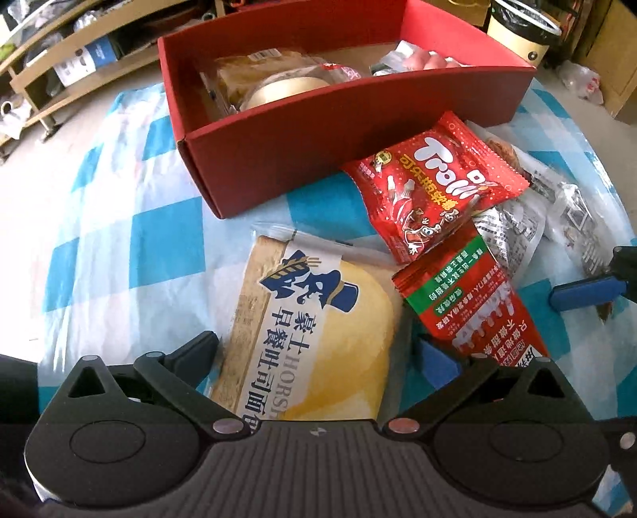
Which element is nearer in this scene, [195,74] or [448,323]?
[448,323]

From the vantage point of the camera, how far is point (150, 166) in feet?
0.655

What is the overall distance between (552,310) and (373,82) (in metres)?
0.184

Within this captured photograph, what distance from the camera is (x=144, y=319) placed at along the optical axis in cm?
15.4

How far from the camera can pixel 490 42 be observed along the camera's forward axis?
0.607 ft

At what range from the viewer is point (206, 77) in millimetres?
204

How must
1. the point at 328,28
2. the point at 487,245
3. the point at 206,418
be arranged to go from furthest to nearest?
the point at 328,28 → the point at 487,245 → the point at 206,418

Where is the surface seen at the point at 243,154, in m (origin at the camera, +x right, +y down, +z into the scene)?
(-0.037, -0.058, 0.139)

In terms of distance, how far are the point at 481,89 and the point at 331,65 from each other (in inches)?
4.50

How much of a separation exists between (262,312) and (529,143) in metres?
0.280

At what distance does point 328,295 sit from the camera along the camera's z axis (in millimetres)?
135

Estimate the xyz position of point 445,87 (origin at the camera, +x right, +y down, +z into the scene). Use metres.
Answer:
(0.082, -0.116, 0.152)

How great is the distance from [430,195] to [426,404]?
130 millimetres

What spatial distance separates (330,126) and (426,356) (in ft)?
0.414

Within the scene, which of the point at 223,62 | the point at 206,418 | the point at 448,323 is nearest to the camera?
the point at 206,418

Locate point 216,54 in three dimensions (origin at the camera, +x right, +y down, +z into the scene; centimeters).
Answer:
(-9.6, -20.6, 21.8)

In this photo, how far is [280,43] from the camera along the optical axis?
0.780 ft

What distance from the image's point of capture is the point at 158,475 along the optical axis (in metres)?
0.040

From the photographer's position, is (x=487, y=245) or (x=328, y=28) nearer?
(x=487, y=245)

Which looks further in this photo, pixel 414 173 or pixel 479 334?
pixel 414 173

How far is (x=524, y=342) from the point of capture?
134 mm

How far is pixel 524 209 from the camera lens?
16.1 centimetres

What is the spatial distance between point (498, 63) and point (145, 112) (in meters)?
0.349
